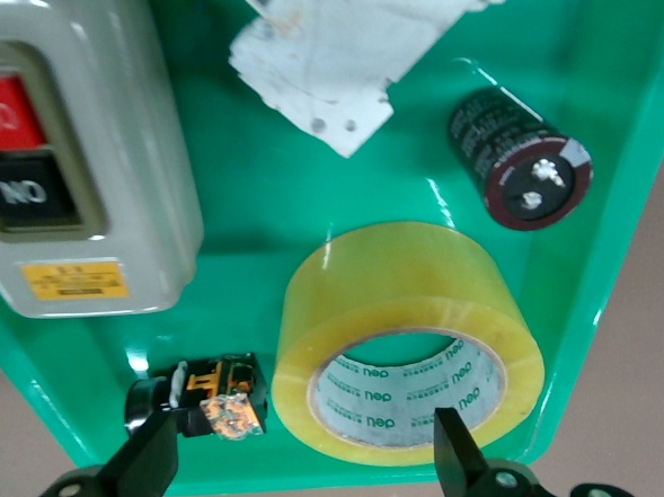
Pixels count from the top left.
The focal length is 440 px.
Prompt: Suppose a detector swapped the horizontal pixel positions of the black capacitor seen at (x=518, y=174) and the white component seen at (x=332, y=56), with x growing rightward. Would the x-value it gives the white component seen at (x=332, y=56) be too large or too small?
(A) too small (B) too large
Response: (B)

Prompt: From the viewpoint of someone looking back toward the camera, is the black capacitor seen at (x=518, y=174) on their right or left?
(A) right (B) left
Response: (B)

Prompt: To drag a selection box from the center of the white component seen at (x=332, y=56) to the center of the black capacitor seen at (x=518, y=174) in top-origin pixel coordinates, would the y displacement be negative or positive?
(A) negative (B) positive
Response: (B)

